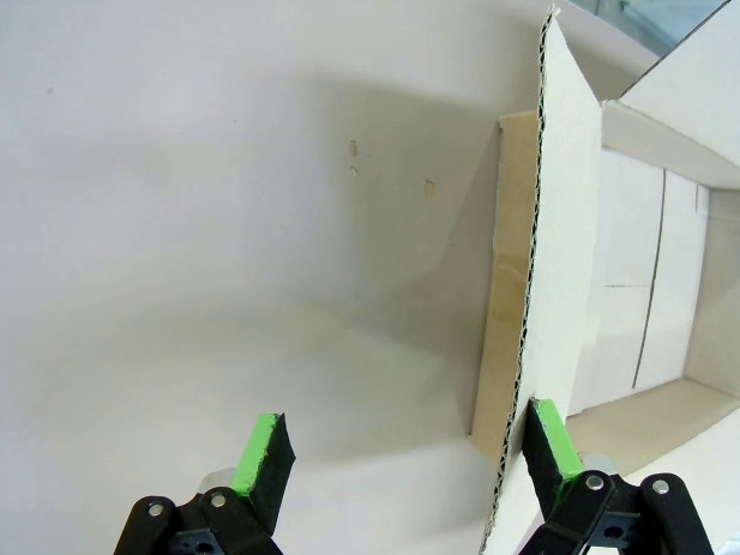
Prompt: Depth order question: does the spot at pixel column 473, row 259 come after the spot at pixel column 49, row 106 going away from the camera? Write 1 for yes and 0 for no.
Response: 1

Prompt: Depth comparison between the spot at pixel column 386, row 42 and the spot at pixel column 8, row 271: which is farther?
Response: spot at pixel column 386, row 42

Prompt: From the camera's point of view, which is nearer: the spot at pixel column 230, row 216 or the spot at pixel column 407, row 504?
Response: spot at pixel column 230, row 216

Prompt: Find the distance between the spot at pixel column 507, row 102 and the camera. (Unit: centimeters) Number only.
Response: 29.8

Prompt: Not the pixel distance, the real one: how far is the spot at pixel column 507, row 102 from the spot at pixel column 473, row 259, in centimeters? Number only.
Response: 12.3

